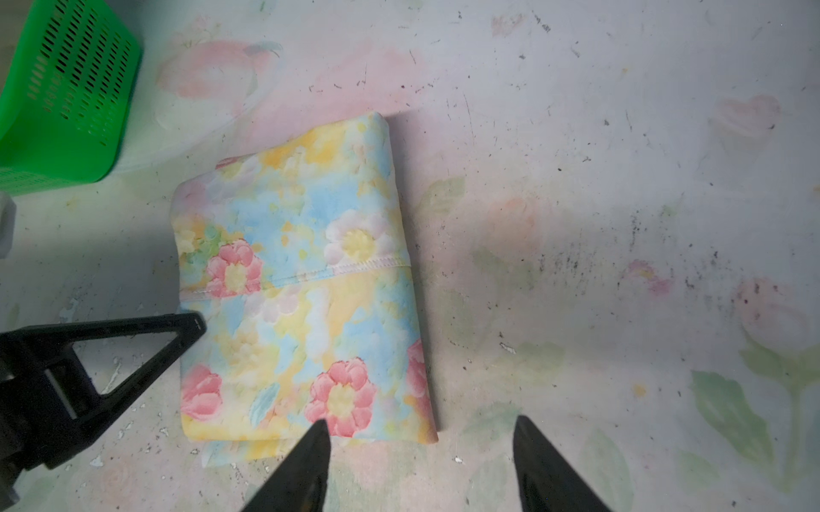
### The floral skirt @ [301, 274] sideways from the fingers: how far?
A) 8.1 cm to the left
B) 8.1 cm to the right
A) 8.1 cm to the left

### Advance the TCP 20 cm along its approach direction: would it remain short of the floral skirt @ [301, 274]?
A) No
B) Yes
A) No

